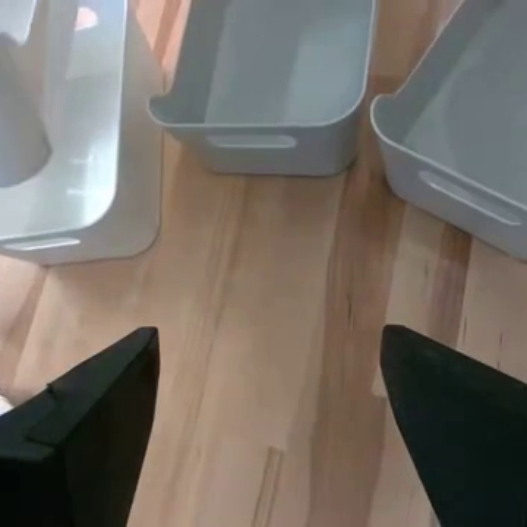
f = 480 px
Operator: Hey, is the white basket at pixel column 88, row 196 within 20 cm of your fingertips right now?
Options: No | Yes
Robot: No
